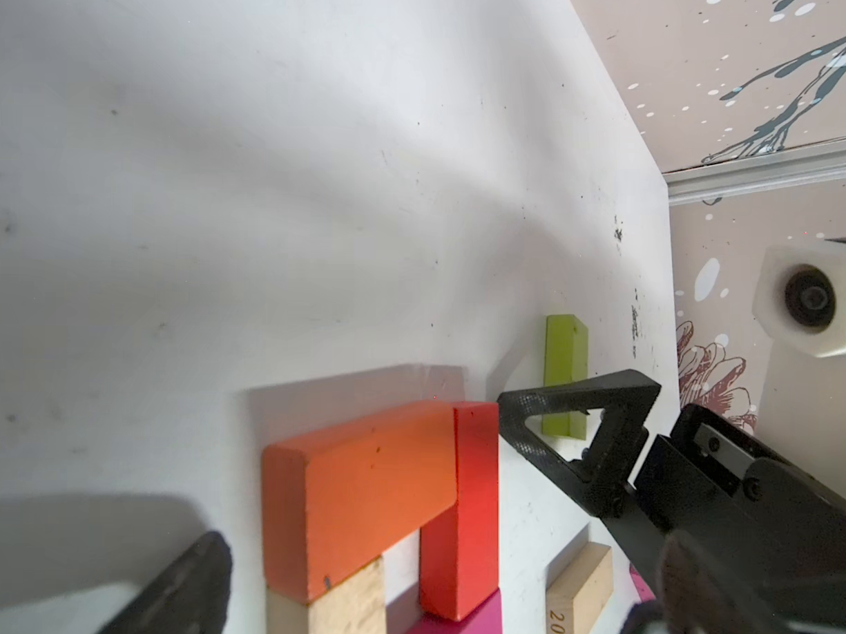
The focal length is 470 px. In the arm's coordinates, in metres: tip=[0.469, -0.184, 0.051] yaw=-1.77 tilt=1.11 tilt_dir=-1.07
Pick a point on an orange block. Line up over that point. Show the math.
Orange block: pixel (357, 480)
Going straight down, the gripper lands at: (351, 529)
Offset right in the image ≈ 0.002 m
Offset up in the image ≈ 0.011 m
Image right, in the arm's axes = (cos(yaw), sin(yaw)) = (cos(-1.77), sin(-1.77)) = (-0.198, -0.980)
Image up, in the arm's axes = (-sin(yaw), cos(yaw)) = (0.980, -0.198)
Move = offset right × image right + offset up × image up = 0.002 × (-0.198, -0.980) + 0.011 × (0.980, -0.198) = (0.010, -0.004) m
Target = tip + move = (0.469, -0.184) + (0.010, -0.004) = (0.479, -0.188) m
Length of the move = √(0.010² + (-0.004)²) = 0.011 m
Lined up before the move (within 0.02 m)? 0.011 < 0.02, so yes
